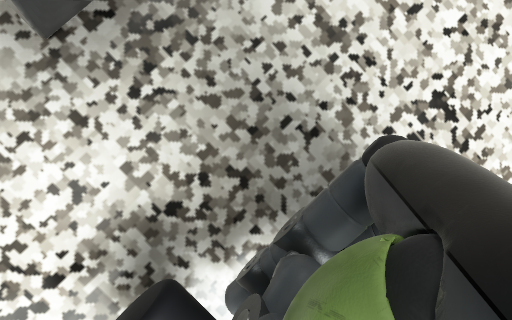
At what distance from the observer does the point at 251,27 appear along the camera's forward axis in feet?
0.669

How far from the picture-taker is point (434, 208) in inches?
3.62

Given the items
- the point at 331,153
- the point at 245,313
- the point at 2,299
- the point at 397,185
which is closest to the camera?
the point at 397,185

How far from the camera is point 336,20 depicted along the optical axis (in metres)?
0.213

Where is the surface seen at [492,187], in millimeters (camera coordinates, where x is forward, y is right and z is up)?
(91, 47, -5)

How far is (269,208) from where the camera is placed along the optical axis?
203mm

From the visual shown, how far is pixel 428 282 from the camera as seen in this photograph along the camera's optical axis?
0.266 ft

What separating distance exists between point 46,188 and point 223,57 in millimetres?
91

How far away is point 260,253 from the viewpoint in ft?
0.521

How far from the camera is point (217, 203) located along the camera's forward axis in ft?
0.650

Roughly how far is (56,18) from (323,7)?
114 mm

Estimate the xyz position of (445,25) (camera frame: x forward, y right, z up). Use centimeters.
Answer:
(22.5, 9.3, 6.6)

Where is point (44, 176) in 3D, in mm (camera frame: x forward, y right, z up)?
(183, -84, -7)

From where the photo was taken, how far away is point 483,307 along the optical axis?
68 millimetres

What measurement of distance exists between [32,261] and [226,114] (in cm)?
9.8

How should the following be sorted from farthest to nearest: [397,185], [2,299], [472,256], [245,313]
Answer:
1. [2,299]
2. [245,313]
3. [397,185]
4. [472,256]

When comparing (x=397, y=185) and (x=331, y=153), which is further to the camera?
(x=331, y=153)

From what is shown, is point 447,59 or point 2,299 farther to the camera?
point 447,59

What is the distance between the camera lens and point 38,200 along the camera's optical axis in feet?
0.599

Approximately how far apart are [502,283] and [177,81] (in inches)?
6.09

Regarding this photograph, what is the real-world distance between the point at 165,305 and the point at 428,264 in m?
0.081

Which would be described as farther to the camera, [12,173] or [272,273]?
[12,173]
